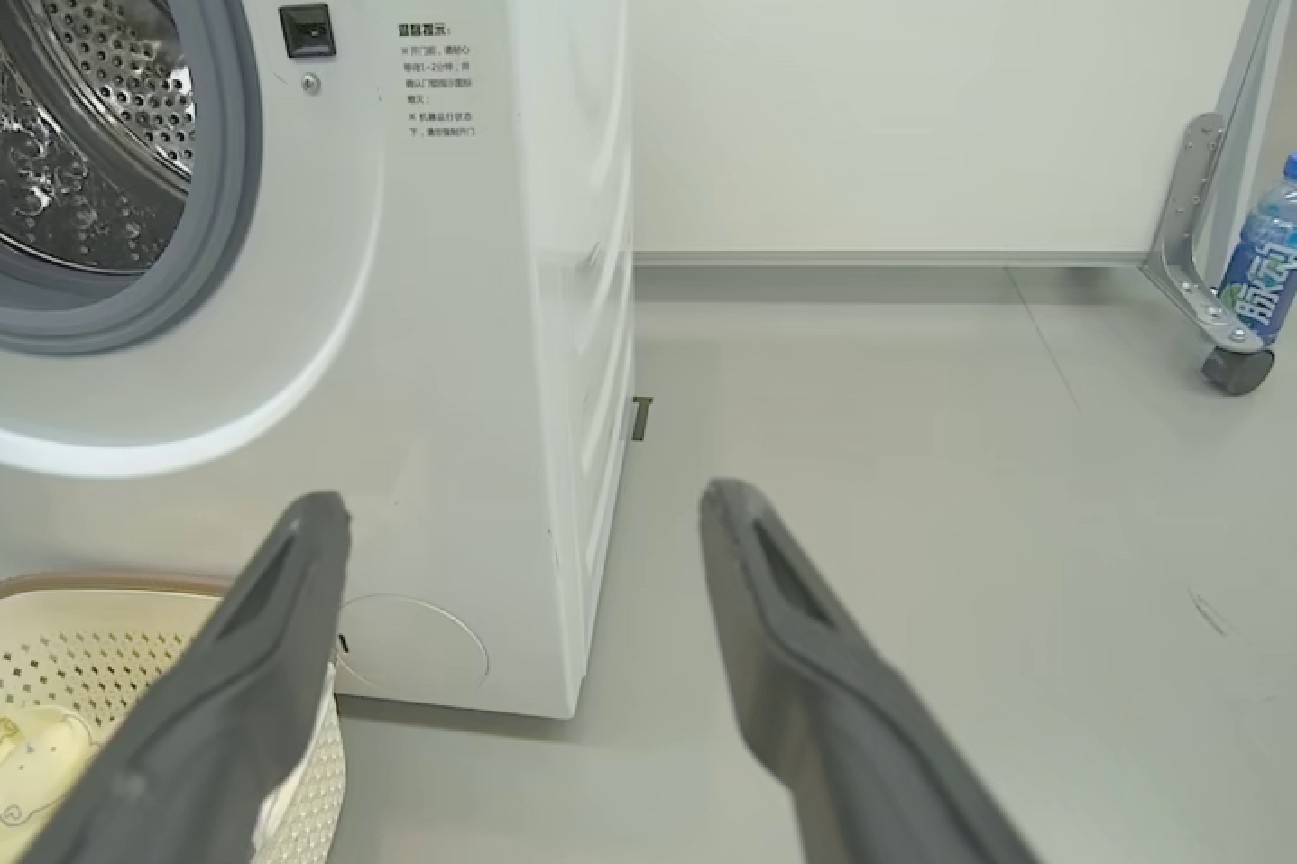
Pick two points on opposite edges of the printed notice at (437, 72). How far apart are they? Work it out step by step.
Real size ≈ 4.5 cm
Endpoints: (434, 22), (442, 139)
Apparent size = √((442 - 434)² + (139 - 22)²) = 117 px
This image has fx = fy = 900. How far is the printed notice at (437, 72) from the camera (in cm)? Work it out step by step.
Distance from the camera = focal length × real size / apparent size = 900 × 4.5 / 117 = 34.6 cm
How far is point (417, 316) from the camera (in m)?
0.429
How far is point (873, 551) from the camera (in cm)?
73.1
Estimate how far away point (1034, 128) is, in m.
0.929
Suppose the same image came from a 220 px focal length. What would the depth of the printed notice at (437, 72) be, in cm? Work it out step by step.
Distance from the camera = focal length × real size / apparent size = 220 × 4.5 / 117 = 8.5 cm
